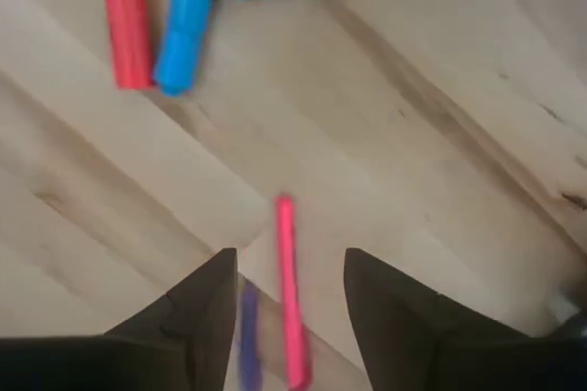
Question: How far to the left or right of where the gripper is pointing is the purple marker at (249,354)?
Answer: 1.8 cm left

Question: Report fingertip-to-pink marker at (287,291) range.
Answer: 11.1 cm

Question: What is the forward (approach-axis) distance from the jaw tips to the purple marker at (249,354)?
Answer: 9.4 cm

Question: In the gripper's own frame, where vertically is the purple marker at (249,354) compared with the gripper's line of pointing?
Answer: 12.5 cm down

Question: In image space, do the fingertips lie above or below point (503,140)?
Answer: below

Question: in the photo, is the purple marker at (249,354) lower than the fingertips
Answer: yes

